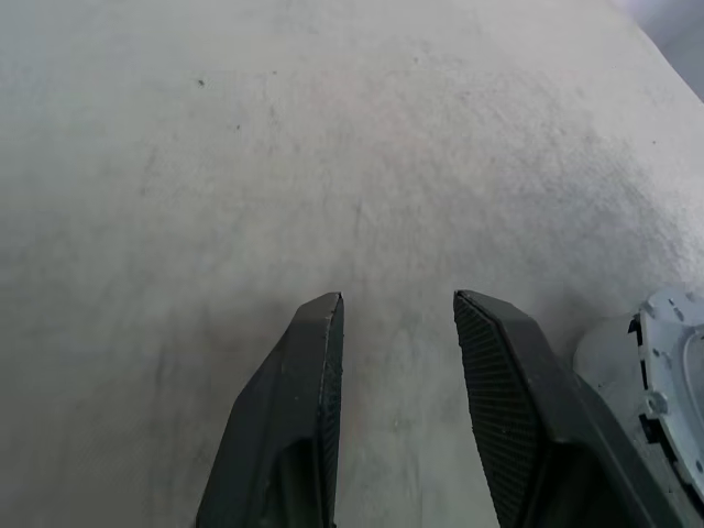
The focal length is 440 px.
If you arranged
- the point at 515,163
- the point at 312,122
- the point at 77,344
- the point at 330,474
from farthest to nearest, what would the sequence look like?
the point at 515,163 → the point at 312,122 → the point at 77,344 → the point at 330,474

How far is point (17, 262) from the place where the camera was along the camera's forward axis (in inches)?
3.85

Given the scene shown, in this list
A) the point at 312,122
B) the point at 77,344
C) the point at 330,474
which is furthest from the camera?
the point at 312,122

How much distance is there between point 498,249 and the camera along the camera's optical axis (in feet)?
0.553

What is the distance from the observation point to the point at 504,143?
0.210m

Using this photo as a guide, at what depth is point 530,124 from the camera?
9.07 inches

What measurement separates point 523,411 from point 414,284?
0.257 feet

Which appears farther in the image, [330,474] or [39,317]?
[39,317]

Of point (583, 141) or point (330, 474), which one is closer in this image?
point (330, 474)

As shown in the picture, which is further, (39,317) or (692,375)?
(692,375)

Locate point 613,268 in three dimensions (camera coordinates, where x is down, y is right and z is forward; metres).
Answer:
(0.001, 0.120, 0.196)

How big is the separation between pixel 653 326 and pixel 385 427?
0.282 feet

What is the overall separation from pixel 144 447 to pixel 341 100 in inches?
5.54

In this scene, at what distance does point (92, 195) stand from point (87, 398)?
2.12 inches

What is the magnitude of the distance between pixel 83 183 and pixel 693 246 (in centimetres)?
29.3

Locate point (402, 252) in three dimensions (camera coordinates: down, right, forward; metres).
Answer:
(-0.005, 0.017, 0.145)

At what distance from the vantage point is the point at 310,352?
73 millimetres

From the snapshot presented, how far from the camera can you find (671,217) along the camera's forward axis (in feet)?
0.802

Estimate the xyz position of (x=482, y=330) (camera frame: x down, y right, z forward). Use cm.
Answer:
(1.2, 2.6, 8.4)

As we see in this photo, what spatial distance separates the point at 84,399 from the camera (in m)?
0.089

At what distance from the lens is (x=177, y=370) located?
0.322 ft

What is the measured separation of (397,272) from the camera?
14.0 cm

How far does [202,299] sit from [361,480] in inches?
2.29
